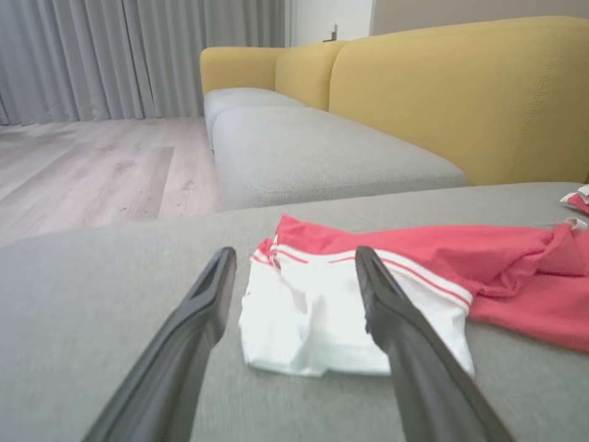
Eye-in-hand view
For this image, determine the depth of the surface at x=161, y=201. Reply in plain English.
The depth of the surface at x=161, y=201 is 133.7 centimetres.
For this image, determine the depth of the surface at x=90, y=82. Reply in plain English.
The depth of the surface at x=90, y=82 is 298.7 centimetres.
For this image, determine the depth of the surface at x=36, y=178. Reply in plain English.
The depth of the surface at x=36, y=178 is 157.6 centimetres.
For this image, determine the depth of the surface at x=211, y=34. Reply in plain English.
The depth of the surface at x=211, y=34 is 313.9 centimetres.
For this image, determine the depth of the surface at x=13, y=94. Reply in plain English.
The depth of the surface at x=13, y=94 is 282.1 centimetres.
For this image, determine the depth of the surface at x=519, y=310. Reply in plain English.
The depth of the surface at x=519, y=310 is 22.2 centimetres.
